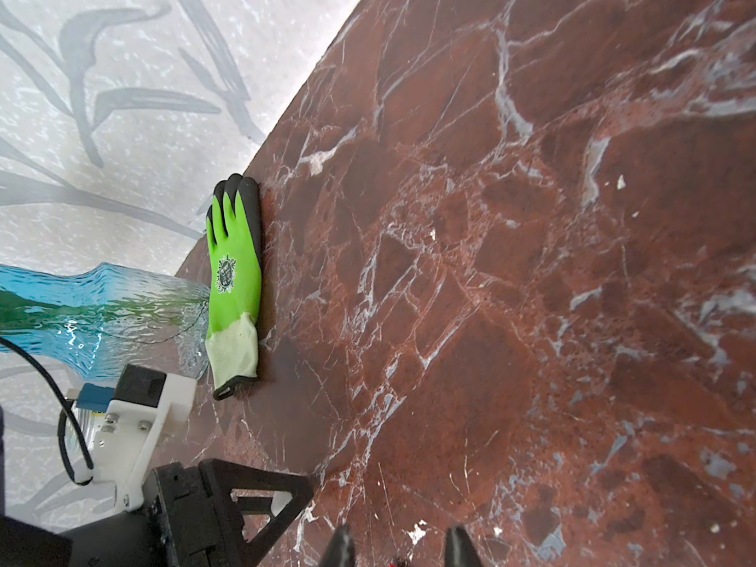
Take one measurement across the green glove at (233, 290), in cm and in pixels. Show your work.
Physical size ≈ 23.4 cm
Edge pixels: (233, 392), (235, 174)
Apparent size = √((235 - 233)² + (392 - 174)²) = 218 px
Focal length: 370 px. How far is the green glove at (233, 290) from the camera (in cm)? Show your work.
Depth = focal length · physical size / apparent size = 370 · 23.4 / 218 = 39.7 cm
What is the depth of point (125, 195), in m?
0.496
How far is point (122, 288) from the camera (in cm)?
38.9
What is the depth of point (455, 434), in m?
0.204
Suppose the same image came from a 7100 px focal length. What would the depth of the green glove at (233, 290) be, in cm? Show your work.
Depth = focal length · physical size / apparent size = 7100 · 23.4 / 218 = 762.1 cm
